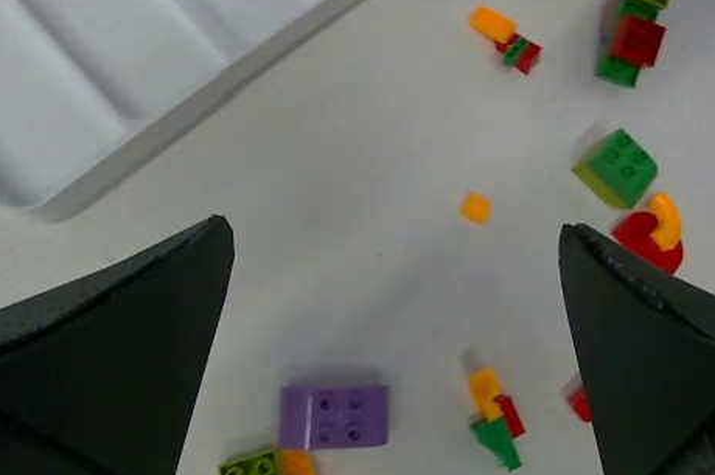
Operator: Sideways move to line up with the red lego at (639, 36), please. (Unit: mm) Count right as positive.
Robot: 170
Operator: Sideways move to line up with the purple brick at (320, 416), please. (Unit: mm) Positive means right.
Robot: -47
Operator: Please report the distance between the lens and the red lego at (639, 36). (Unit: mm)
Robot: 460
